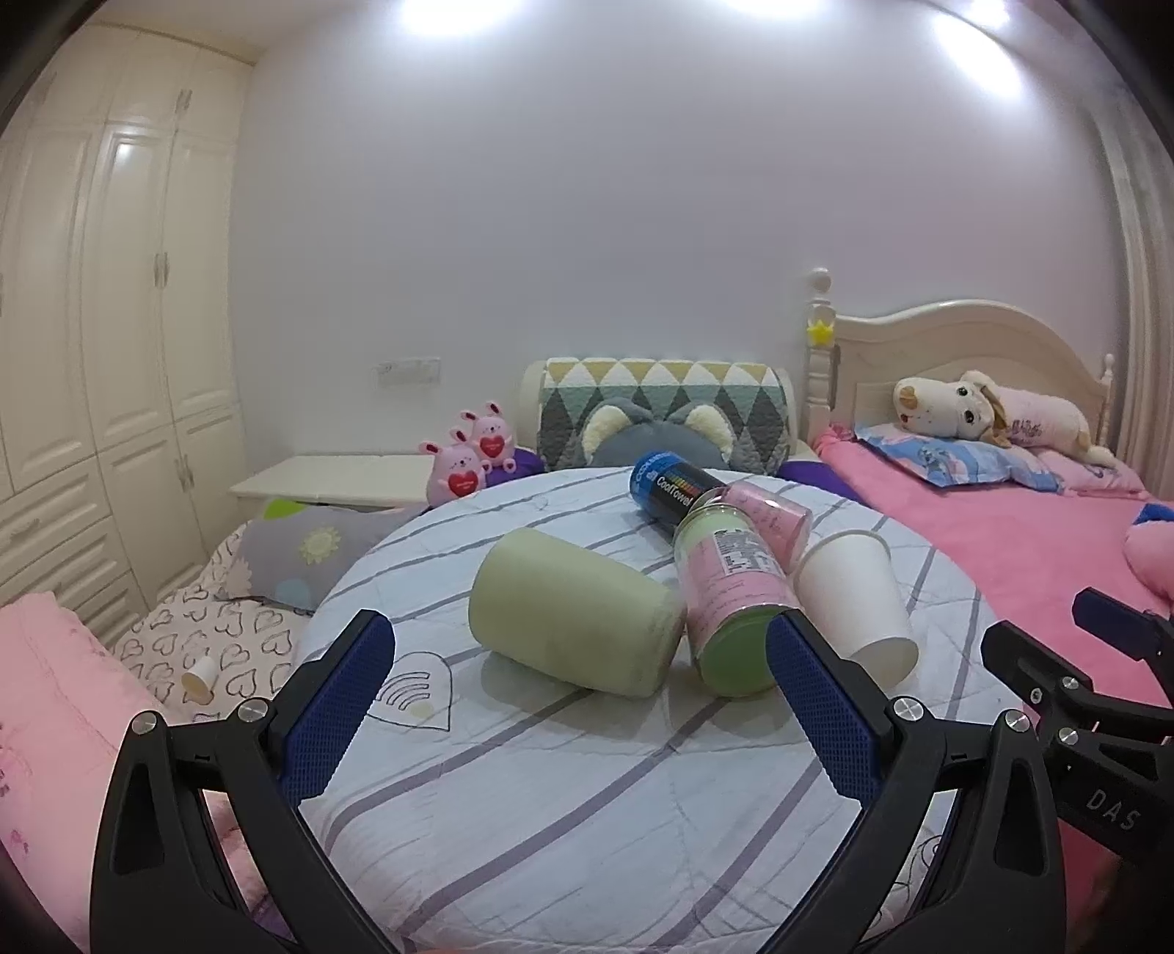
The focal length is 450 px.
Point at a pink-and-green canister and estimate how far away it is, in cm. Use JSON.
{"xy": [731, 595], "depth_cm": 21.7}
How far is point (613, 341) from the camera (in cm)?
126.9
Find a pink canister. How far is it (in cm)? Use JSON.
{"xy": [767, 517], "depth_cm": 32.4}
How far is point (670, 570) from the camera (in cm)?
34.9
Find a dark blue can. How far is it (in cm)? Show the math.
Location: (672, 488)
Edges: (654, 517), (688, 462)
Span in the image = sqrt((688 - 654)**2 + (517 - 462)**2) = 65 px
True span ~ 5.9 cm
Depth = focal length * true span / span in the image = 450 * 5.9 / 65 = 40.8 cm
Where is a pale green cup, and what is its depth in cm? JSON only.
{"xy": [577, 624], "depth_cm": 21.3}
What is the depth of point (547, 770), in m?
0.178
